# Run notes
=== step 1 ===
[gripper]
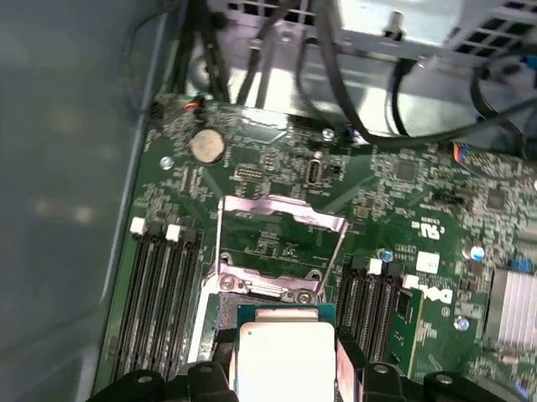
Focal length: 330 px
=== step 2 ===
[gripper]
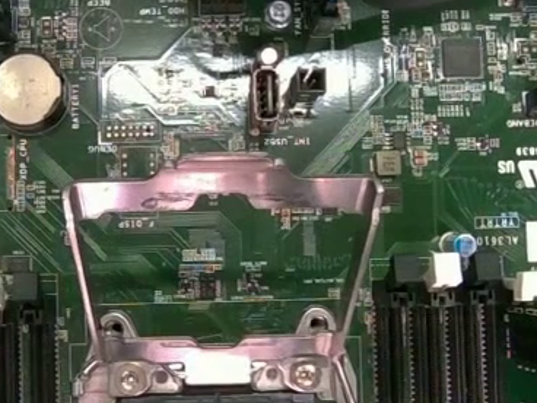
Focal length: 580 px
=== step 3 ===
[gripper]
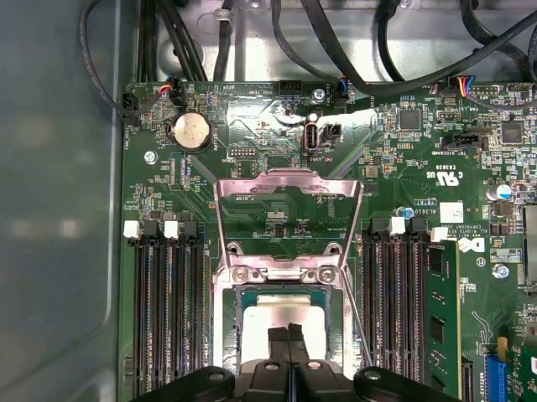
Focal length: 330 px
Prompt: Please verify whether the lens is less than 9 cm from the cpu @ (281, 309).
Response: No.

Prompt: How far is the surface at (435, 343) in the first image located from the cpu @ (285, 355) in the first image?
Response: About 11.0 cm.

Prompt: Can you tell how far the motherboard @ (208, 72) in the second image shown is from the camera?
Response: About 16.5 cm.

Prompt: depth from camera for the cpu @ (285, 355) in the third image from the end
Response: About 14.5 cm.

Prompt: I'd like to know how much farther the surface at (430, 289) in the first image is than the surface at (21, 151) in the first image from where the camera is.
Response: About 9.0 cm.

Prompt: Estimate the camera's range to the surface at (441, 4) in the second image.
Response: About 17.6 cm.

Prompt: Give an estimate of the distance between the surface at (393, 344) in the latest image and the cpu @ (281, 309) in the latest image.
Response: About 6.5 cm.

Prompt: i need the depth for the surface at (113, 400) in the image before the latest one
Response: About 14.9 cm.

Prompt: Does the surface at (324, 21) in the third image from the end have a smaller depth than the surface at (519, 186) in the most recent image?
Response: Yes.

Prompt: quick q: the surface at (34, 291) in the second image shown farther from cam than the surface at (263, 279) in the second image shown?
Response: No.

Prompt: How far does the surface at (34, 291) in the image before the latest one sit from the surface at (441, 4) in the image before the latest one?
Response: About 13.8 cm.

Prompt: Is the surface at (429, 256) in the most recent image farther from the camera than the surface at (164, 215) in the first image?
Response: No.

